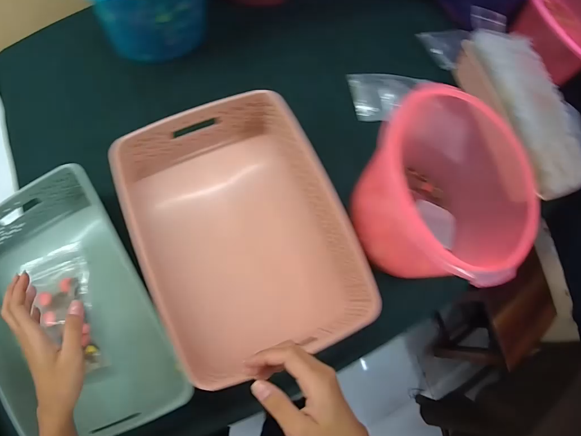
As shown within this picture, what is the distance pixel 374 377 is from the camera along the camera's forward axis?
4.040ft

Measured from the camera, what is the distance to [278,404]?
0.767ft

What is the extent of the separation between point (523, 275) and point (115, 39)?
1.149 m

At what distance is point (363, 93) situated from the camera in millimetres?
537

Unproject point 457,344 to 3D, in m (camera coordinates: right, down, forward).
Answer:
(0.686, 0.485, 1.194)

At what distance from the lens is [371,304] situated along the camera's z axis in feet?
1.226

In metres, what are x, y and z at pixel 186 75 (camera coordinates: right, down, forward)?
(-0.174, -0.254, 0.553)

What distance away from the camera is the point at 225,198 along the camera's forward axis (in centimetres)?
45.4

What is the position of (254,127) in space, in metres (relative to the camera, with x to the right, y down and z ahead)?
(-0.047, -0.127, 0.473)

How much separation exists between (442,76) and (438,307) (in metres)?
0.869

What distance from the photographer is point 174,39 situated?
1.552 feet

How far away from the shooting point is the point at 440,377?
46.63 inches

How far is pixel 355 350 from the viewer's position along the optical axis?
0.424 meters

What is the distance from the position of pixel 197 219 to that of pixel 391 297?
283 mm

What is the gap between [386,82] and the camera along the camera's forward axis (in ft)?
1.832
